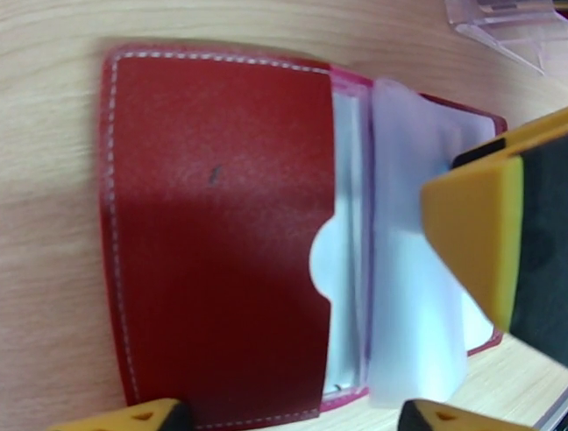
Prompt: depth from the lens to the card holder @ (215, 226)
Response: approx. 8.4 centimetres

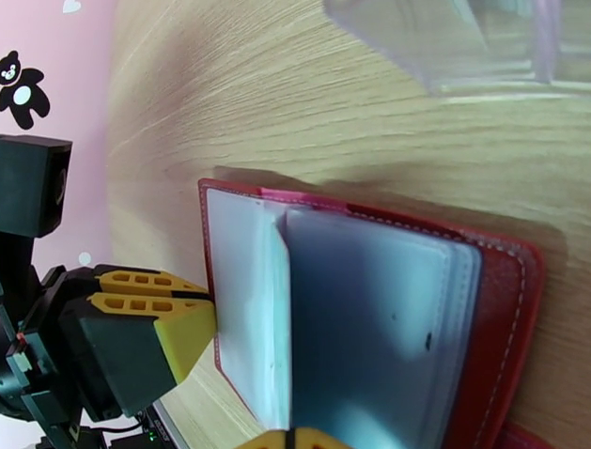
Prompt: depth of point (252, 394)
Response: approx. 16.6 centimetres

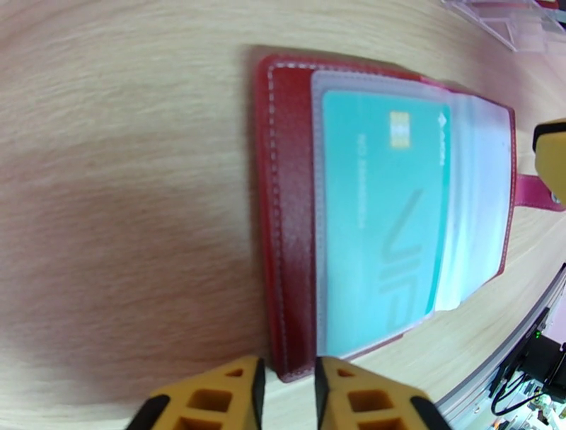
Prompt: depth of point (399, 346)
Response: approx. 12.6 centimetres

